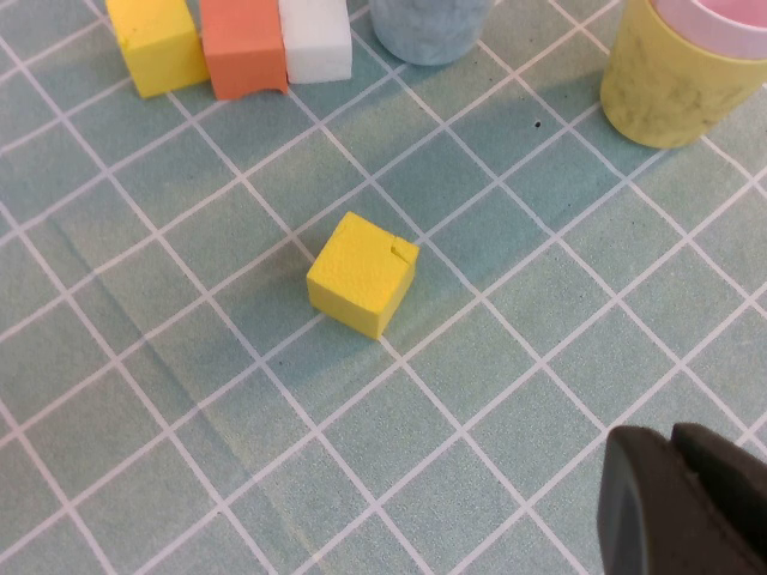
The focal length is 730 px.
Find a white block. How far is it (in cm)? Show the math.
Pixel: (315, 24)
Edge pixels: (284, 43), (350, 36)
Size in the image = sqrt((350 - 284)**2 + (43 - 36)**2) = 66 px
True size ~ 3.3 cm
Depth = focal length * true size / size in the image = 730 * 3.3 / 66 = 36.5 cm
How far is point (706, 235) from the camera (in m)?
0.365
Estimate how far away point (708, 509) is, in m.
0.088
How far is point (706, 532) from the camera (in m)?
0.083
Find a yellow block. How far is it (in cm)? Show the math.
Pixel: (361, 276)
Edge pixels: (321, 252), (401, 297)
Size in the image = sqrt((401 - 321)**2 + (297 - 252)**2) = 92 px
True size ~ 4.0 cm
Depth = focal length * true size / size in the image = 730 * 4.0 / 92 = 31.7 cm
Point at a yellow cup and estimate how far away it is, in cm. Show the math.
Pixel: (666, 89)
Edge pixels: (611, 55), (725, 113)
Size in the image = sqrt((725 - 611)**2 + (113 - 55)**2) = 128 px
True size ~ 5.9 cm
Depth = focal length * true size / size in the image = 730 * 5.9 / 128 = 33.6 cm
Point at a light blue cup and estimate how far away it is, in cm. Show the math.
Pixel: (427, 32)
Edge pixels: (375, 32), (481, 32)
Size in the image = 481 - 375 = 106 px
True size ~ 5.5 cm
Depth = focal length * true size / size in the image = 730 * 5.5 / 106 = 37.9 cm
